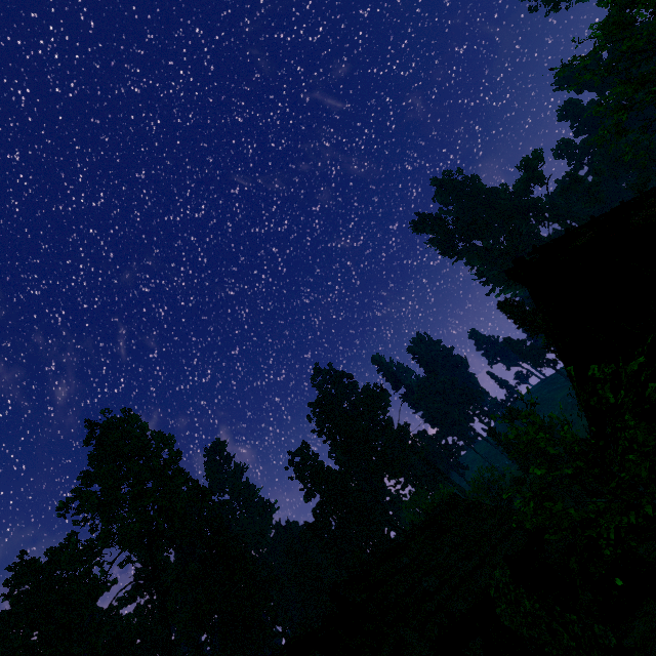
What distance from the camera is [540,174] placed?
234ft

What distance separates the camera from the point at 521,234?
259 feet

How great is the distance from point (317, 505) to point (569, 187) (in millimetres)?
82120

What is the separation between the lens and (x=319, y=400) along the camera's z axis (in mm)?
72062

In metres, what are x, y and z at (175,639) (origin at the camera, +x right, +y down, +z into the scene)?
(-24.15, 49.35, 52.03)

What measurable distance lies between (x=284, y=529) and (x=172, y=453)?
36324 mm

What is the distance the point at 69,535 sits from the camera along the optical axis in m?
46.4

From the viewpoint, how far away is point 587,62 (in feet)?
57.0

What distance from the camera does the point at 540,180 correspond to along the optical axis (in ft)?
236

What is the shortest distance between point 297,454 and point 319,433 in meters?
6.05

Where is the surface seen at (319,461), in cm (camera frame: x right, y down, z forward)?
(-176, 2699, 6619)

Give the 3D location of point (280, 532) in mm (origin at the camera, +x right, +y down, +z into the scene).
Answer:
(-11589, 49719, 79750)

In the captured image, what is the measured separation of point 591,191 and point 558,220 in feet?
24.3

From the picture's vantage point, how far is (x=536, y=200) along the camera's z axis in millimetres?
74062

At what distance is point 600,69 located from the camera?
1928 cm

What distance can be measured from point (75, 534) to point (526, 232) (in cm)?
10360

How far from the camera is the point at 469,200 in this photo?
78.6 meters
